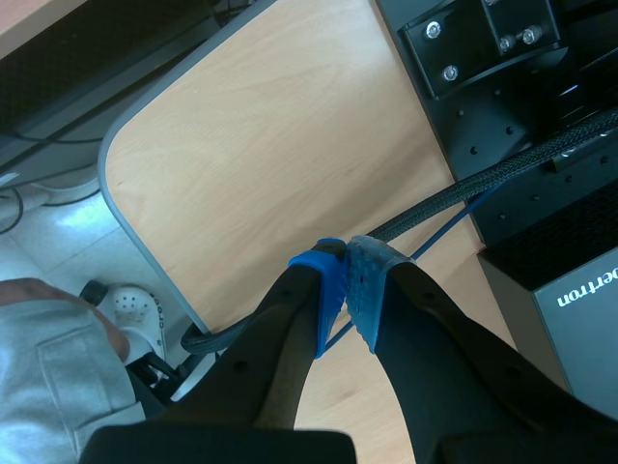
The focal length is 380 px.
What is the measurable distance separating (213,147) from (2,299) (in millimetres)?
491

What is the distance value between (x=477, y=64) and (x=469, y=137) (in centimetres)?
5.0

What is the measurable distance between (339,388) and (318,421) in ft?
0.137

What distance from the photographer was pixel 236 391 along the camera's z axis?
0.209 ft

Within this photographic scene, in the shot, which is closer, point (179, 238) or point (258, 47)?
point (258, 47)

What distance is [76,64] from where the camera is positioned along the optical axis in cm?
39.7

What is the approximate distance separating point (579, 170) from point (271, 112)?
0.238m

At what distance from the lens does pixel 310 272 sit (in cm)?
10.6

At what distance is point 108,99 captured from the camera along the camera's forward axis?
0.468m

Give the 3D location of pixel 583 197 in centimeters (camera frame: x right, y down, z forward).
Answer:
(21.4, -3.3, 29.5)

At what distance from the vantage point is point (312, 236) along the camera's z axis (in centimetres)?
29.9

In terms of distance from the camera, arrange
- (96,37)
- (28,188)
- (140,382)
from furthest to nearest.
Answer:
(28,188) > (140,382) > (96,37)

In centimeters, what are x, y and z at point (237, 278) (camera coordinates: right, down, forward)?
(-6.0, 3.2, 30.4)

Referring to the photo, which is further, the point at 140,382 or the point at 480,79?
the point at 140,382

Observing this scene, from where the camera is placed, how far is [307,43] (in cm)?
25.8

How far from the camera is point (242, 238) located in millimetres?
295

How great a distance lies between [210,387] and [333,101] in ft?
0.793

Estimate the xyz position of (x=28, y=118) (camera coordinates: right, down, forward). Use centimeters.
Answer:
(-31.6, -13.5, 41.9)

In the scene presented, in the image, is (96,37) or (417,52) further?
(96,37)

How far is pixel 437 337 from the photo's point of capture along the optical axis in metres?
0.081

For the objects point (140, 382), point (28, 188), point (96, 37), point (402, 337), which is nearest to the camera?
point (402, 337)

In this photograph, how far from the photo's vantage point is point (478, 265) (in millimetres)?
314

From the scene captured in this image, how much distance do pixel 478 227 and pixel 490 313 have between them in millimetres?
83
